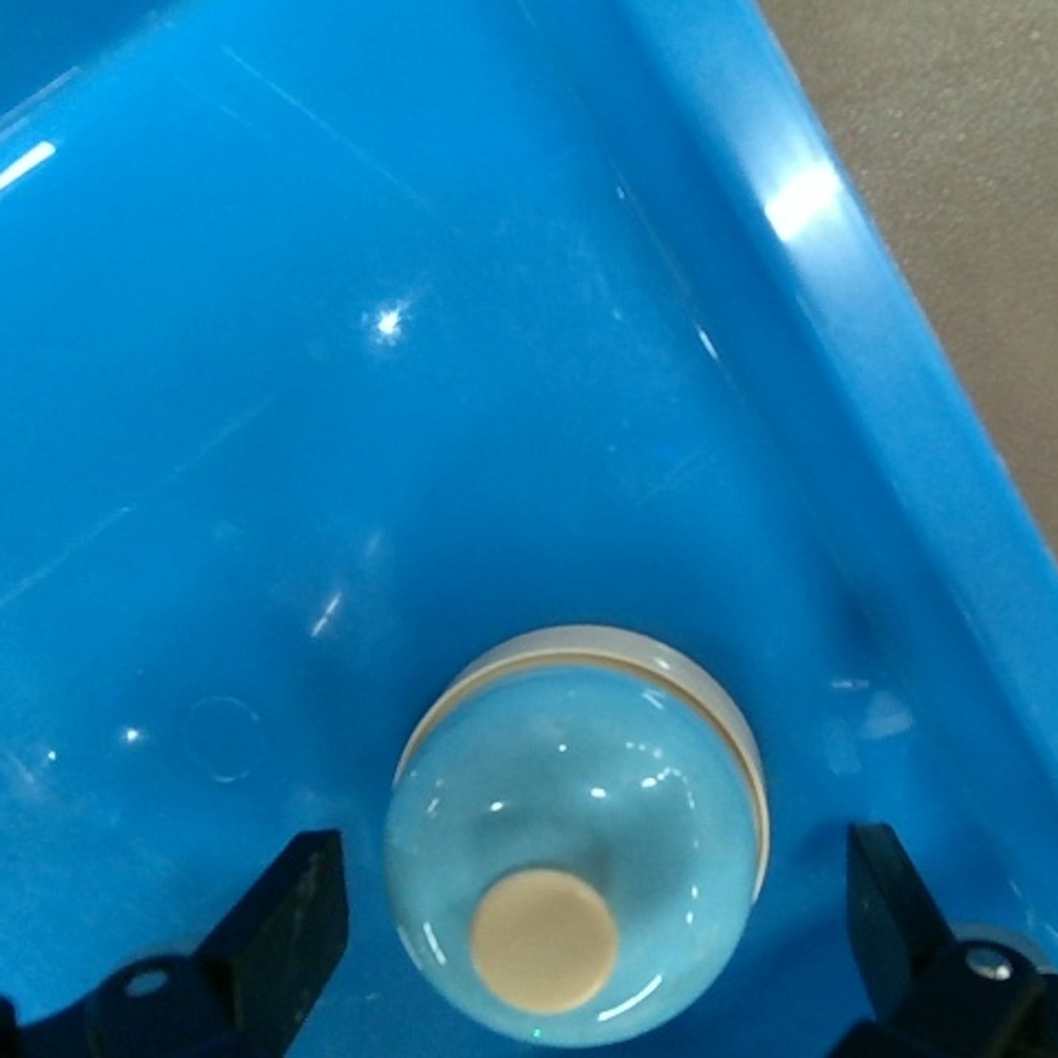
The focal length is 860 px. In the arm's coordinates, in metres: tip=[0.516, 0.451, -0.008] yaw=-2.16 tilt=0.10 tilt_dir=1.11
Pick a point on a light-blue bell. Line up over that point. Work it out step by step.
Light-blue bell: at (578, 858)
Where the gripper would land: (596, 842)
Offset right in the image ≈ 0.006 m, after correcting for the viewing angle (in raw pixels, the point is left of the landing spot)
Offset up in the image ≈ 0.024 m
Image right, in the arm's axes = (cos(yaw), sin(yaw)) = (cos(-2.16), sin(-2.16)) = (-0.556, -0.831)
Image up, in the arm's axes = (-sin(yaw), cos(yaw)) = (0.831, -0.556)
Move = offset right × image right + offset up × image up = 0.006 × (-0.556, -0.831) + 0.024 × (0.831, -0.556) = (0.017, -0.018) m
Goal = tip + move = (0.516, 0.451) + (0.017, -0.018) = (0.533, 0.433) m
Distance to move = √(0.017² + (-0.018)²) = 0.025 m
Lined up already (within 0.02 m)? 0.025 ≥ 0.02, so no
